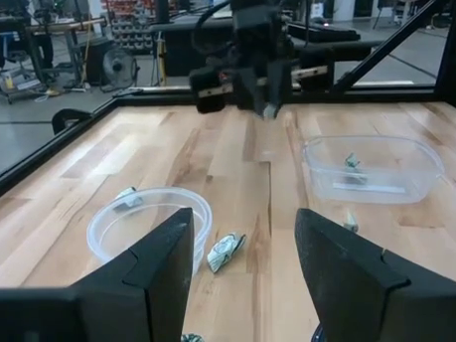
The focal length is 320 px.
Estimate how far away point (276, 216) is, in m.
0.352
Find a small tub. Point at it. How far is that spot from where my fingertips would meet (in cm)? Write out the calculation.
Where the fingertips would meet: at (246, 222), depth: about 11.0 cm
Small tub: at (380, 169), depth: about 40.9 cm
Ahead = object depth - fingertip depth = 40.9 - 11.0 = 29.9 cm
Right of the fingertips: about 19.8 cm
Down from the fingertips: about -1.4 cm
Straight-line distance = sqrt(ahead^2 + right^2 + down^2) = sqrt(29.9^2 + 19.8^2 + (-1.4)^2) = 35.9 cm
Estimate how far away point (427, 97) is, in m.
0.645
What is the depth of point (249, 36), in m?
0.364
